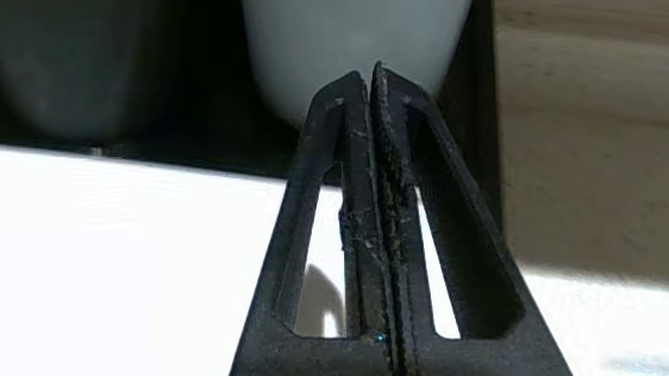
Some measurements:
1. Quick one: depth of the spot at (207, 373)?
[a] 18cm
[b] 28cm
a
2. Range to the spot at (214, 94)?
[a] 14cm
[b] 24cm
b
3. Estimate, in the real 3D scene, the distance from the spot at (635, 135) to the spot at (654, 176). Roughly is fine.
2cm.
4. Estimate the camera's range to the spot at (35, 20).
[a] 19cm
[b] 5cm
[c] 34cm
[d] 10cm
a
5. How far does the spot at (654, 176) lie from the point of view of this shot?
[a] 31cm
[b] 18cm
a
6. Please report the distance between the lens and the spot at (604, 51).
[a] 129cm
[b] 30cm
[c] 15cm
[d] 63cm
b
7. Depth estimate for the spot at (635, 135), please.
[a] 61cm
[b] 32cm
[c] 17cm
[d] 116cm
b
